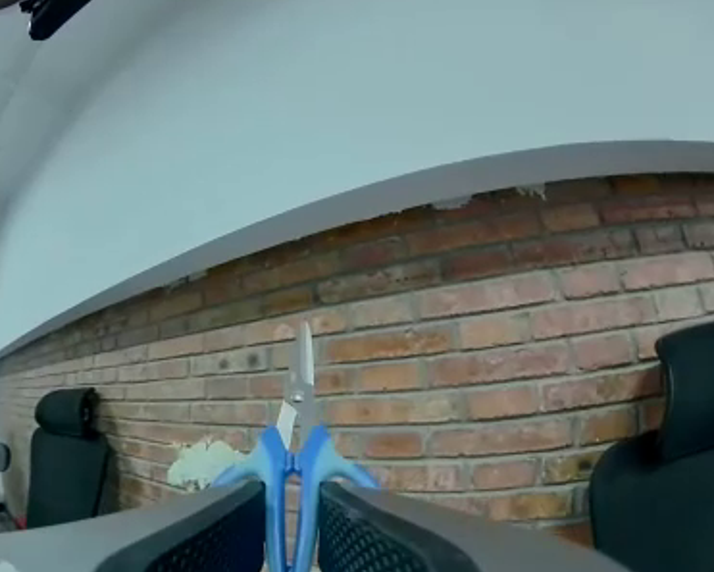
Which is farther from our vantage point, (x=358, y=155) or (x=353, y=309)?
(x=353, y=309)

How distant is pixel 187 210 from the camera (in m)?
0.555

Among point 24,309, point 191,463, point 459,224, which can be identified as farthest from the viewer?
point 24,309

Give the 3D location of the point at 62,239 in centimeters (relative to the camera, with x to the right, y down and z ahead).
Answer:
(-112.2, -24.5, 79.0)

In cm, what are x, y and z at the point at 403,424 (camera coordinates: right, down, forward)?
(8.5, 22.9, 45.9)

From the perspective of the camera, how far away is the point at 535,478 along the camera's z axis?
0.380 meters

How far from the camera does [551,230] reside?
0.488 meters

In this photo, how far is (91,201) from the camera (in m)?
0.755

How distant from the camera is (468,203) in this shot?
54.0 centimetres

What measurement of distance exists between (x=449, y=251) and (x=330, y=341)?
270 millimetres

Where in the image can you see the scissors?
(295, 482)

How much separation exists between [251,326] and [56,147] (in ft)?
6.607

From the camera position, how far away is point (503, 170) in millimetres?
440

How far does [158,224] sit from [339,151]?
441 millimetres

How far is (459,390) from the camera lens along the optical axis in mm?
456

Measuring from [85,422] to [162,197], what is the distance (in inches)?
28.98

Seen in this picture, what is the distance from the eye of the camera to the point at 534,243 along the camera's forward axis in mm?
490

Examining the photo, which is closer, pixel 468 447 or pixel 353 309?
pixel 468 447
